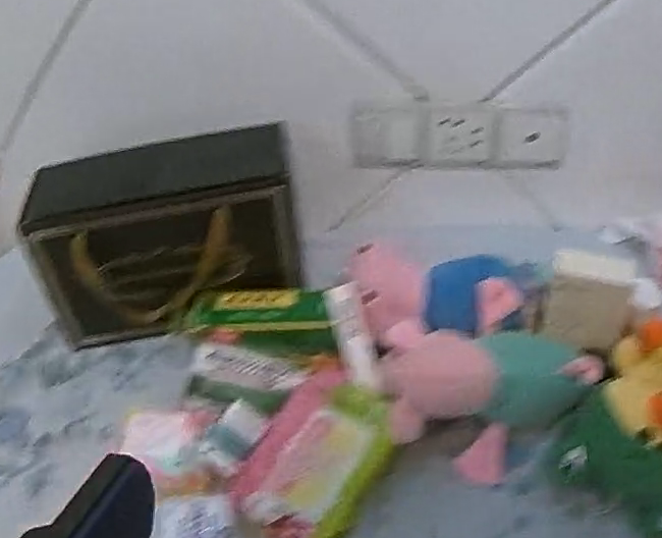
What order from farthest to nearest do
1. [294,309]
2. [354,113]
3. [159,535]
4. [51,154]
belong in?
[51,154], [354,113], [294,309], [159,535]

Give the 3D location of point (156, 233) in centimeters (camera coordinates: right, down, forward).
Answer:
(-17.1, -3.4, 59.7)

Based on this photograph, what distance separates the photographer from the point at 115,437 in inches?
23.18

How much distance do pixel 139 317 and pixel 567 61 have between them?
1.791 feet

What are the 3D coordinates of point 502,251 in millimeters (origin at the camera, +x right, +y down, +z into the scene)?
(211, -22, 754)

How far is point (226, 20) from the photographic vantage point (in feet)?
2.12

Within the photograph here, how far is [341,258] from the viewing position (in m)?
0.77

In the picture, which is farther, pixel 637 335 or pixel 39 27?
pixel 39 27

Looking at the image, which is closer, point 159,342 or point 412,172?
point 159,342

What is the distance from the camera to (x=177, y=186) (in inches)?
23.03

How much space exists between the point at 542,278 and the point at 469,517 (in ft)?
0.83

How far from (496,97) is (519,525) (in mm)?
459

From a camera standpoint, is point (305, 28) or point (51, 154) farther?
point (51, 154)

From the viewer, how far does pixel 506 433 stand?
55.4 centimetres

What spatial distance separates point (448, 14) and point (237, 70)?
9.51 inches

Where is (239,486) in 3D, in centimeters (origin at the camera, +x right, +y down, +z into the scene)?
(-8.0, 18.3, 50.6)

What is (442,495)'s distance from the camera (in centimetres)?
51.6

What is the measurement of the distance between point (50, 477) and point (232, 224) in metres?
0.31

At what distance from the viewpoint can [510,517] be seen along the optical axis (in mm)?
491

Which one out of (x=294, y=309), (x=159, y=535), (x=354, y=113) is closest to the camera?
(x=159, y=535)

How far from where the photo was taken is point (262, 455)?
1.697ft

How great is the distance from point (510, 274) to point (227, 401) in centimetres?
29.0

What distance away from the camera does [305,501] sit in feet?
1.60
